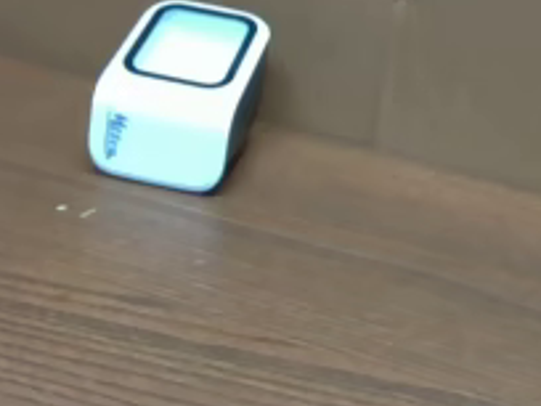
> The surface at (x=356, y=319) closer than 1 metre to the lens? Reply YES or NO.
YES.
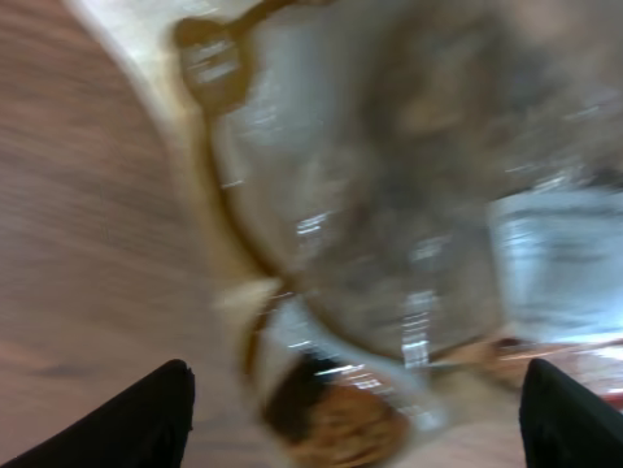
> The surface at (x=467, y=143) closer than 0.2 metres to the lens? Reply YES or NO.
YES.
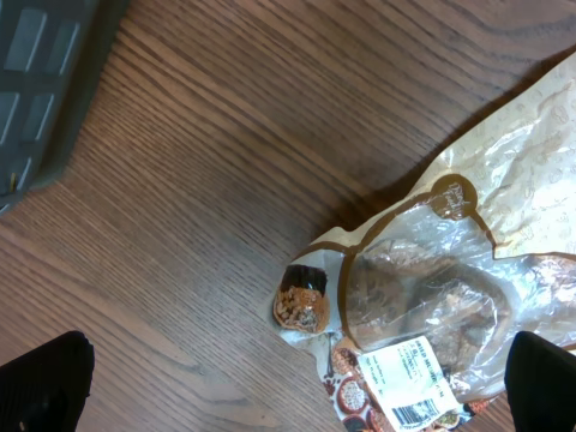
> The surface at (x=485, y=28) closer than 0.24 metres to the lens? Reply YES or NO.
YES.
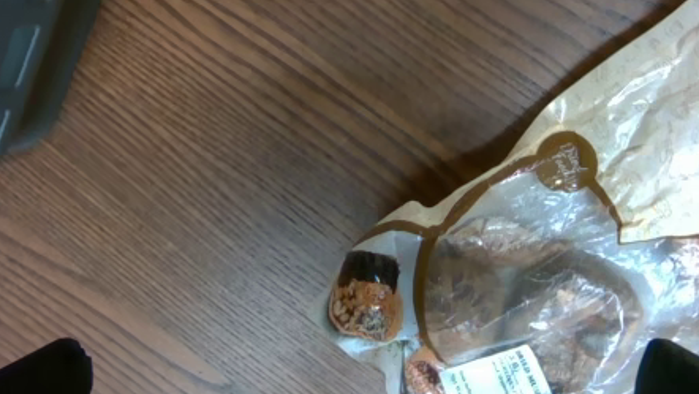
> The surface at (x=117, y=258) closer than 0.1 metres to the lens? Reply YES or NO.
NO.
